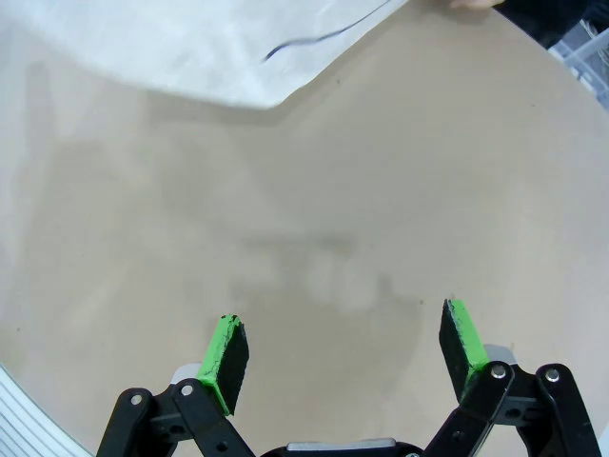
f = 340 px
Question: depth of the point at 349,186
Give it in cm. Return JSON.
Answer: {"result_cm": 26.0}

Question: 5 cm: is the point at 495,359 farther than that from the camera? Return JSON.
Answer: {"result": true}

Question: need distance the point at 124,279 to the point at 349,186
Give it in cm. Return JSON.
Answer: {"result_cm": 18.9}

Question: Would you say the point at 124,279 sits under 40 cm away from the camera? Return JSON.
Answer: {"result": true}

